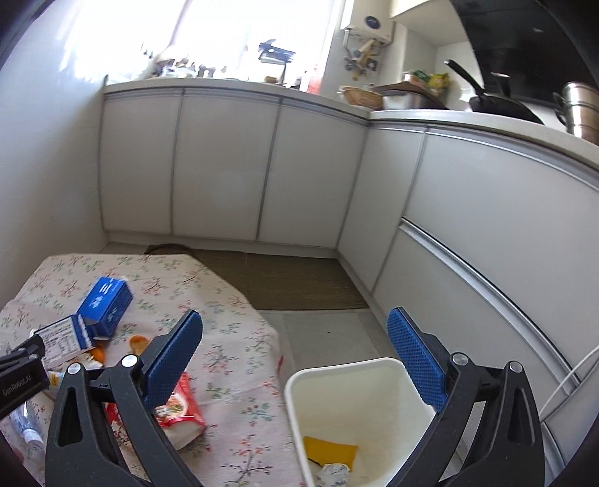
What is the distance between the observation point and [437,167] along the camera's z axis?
1.763 feet

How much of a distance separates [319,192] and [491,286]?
0.788m

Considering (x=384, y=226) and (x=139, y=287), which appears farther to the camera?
(x=384, y=226)

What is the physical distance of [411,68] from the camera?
95.3 cm

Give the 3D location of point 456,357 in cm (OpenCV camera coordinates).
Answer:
(5.8, 4.0, 6.1)

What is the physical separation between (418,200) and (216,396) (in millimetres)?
694

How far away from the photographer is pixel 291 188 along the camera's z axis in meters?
0.969

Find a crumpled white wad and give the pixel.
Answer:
(333, 474)

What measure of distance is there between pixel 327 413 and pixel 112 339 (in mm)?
422

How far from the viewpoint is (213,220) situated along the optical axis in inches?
38.02

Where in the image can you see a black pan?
[498, 103]

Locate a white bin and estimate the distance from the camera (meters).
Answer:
[337, 378], 0.329 meters

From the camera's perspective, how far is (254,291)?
2.841 ft

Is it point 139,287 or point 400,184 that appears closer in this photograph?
point 139,287

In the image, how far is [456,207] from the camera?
47.7 cm

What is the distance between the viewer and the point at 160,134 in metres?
0.733

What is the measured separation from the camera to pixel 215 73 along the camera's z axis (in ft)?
3.609

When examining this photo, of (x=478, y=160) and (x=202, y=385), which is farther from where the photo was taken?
(x=478, y=160)

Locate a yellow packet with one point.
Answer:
(330, 451)

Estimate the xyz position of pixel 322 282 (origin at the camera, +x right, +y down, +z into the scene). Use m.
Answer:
(0.123, 0.153, 1.010)

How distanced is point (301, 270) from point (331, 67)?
131.2 cm
